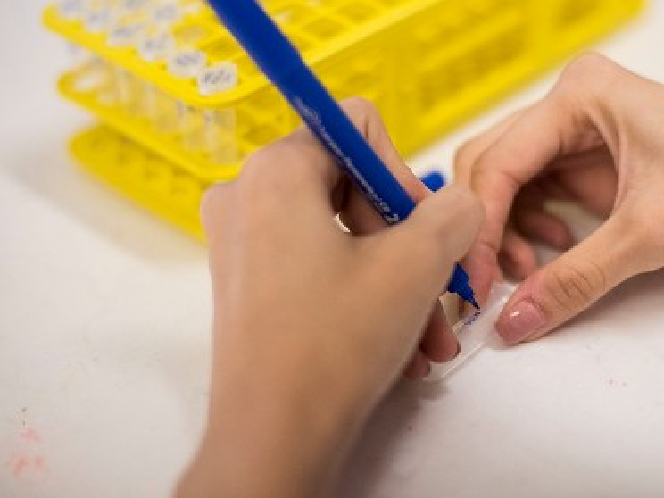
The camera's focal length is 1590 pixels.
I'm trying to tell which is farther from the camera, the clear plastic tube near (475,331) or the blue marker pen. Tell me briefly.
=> It would be the clear plastic tube.
